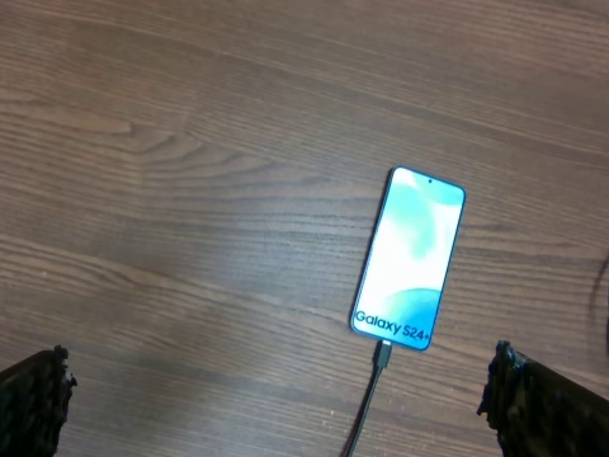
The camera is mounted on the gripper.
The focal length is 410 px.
<question>lateral offset of the phone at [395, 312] from the end effector's fingertips.</question>
<answer>Just about 0.116 meters right.</answer>
<question>Along the direction of approach, how far does the phone lie ahead of the tips?</question>
<answer>Roughly 0.226 meters.</answer>
